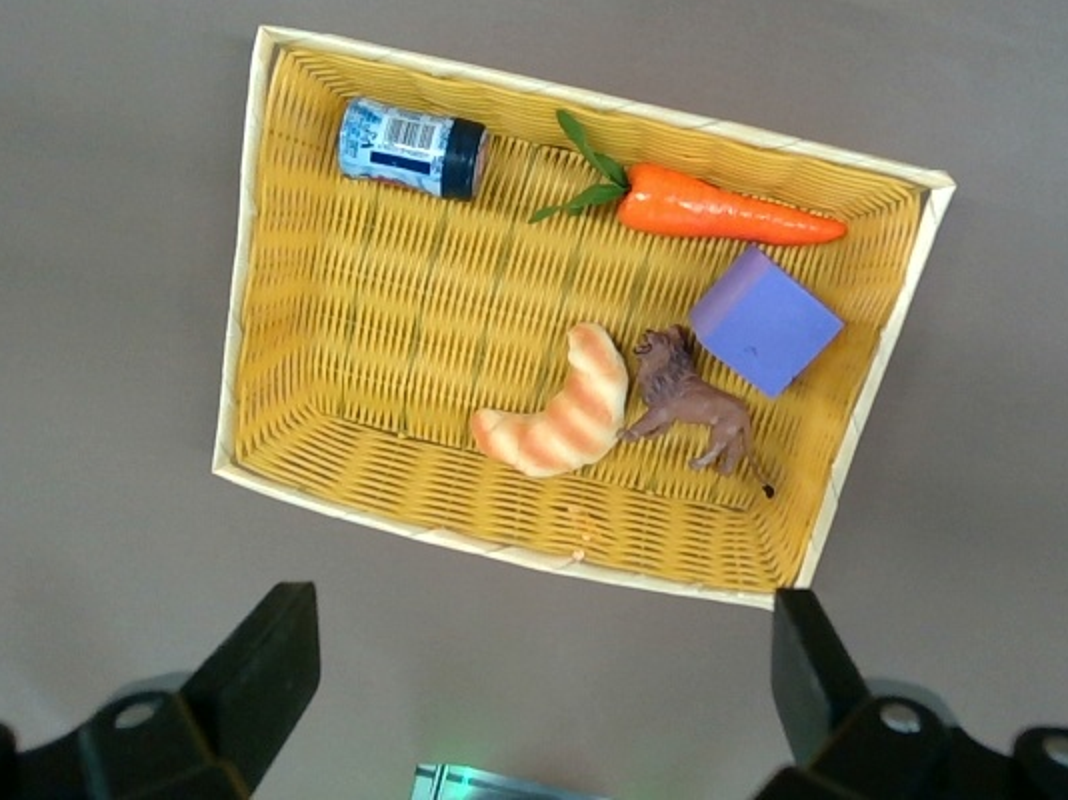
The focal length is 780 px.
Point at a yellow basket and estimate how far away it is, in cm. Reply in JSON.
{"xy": [393, 311], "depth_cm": 51.7}
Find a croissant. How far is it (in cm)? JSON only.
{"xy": [563, 439], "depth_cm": 50.0}
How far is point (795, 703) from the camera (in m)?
0.13
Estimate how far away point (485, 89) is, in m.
0.42
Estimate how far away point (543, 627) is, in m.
0.59
